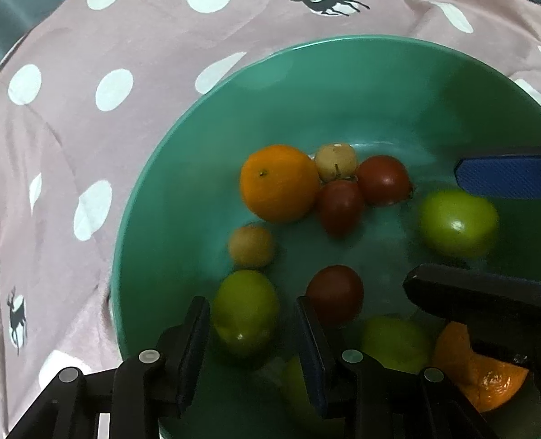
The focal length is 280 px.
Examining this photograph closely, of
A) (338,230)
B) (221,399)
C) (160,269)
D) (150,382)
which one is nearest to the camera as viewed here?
(150,382)

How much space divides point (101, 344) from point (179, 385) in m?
0.133

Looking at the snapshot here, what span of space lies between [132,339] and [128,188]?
0.619ft

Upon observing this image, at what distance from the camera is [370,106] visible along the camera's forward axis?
5.92 inches

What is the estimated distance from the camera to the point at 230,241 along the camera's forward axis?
155 mm

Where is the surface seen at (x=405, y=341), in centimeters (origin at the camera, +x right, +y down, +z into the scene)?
(5.8, 5.1, 10.0)

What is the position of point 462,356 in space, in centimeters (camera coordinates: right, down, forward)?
(6.4, 4.4, 6.8)

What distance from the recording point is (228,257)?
0.537 feet

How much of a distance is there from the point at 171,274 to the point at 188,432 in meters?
0.077

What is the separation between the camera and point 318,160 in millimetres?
159

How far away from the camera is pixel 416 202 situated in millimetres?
149

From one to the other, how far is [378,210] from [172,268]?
119 mm

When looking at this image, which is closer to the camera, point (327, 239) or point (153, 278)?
point (153, 278)

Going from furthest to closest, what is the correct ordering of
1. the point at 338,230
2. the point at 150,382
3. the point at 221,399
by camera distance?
the point at 338,230
the point at 221,399
the point at 150,382

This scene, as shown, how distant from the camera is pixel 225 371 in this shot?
121 millimetres

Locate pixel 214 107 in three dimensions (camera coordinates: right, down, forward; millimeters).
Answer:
(-29, -60, 138)

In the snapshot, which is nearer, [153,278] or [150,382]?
[150,382]

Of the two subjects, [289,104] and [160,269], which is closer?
[160,269]

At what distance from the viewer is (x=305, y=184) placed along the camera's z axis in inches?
5.86

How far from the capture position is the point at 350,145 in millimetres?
169

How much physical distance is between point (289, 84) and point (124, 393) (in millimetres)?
158

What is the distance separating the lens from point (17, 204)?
0.325 m

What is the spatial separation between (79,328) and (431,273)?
22.0cm
